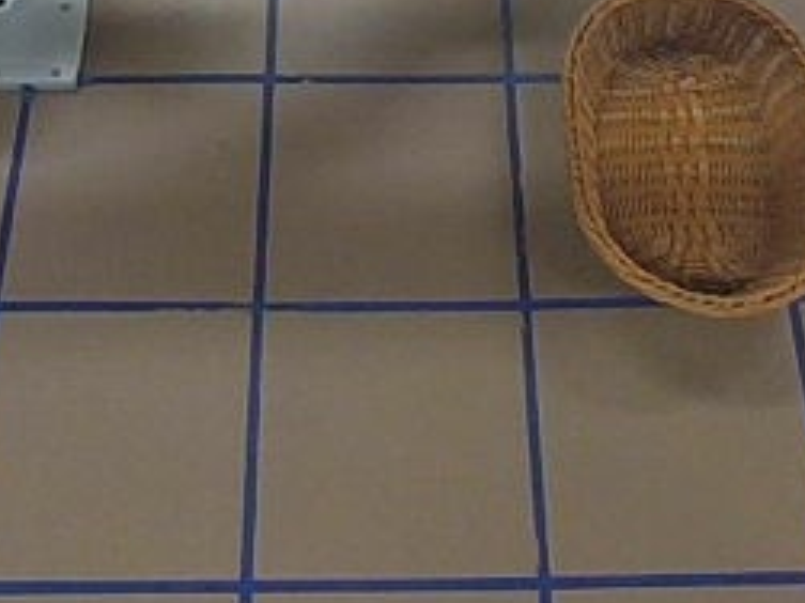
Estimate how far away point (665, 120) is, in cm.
113.3
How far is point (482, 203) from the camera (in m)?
1.11
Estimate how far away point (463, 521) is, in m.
0.97
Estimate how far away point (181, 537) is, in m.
0.96
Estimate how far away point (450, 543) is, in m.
0.96
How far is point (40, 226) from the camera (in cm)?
110.5
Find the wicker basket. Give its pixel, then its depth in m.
(723, 197), 1.094 m
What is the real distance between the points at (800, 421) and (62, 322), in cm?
64.6
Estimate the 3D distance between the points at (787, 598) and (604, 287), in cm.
29.0
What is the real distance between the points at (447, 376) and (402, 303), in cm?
7.8
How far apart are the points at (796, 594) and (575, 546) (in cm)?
17.6
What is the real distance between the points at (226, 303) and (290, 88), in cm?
23.2
